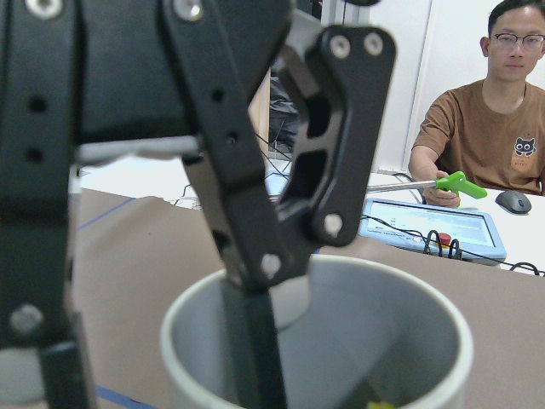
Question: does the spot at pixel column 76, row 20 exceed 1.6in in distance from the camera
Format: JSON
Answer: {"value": true}

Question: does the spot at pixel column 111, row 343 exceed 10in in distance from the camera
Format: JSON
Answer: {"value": true}

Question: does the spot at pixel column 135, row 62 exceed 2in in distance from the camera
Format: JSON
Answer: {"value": true}

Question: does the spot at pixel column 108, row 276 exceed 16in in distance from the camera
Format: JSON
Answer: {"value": true}

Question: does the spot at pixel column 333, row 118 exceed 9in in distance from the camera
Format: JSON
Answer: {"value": false}

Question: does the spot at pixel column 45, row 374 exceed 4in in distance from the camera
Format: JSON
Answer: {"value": false}

